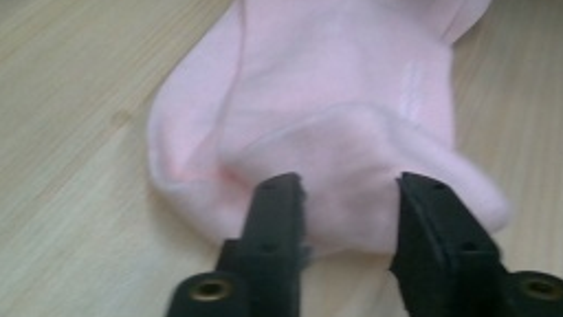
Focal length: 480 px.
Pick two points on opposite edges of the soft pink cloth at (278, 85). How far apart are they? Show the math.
Physical span: about 10.4 cm
Opposite edges: (163, 85), (449, 85)
Span in the image = 449 - 163 = 286 px
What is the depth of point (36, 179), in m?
0.125
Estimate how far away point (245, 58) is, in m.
0.161
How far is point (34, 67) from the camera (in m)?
0.142
